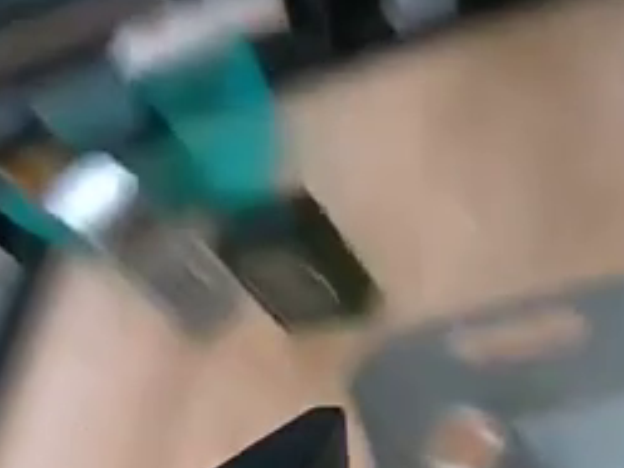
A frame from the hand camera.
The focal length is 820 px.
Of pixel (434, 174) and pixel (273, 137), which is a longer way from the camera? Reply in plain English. Pixel (273, 137) lies farther out.
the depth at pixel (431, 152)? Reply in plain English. The depth is 0.528 metres.
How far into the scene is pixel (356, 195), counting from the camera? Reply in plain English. Looks like 0.537 metres.
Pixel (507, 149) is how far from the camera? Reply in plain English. Somewhere near 0.495 metres.
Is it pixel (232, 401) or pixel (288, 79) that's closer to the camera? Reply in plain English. Pixel (232, 401) is the nearer one.
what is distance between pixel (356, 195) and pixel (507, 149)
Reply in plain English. ~0.103 metres
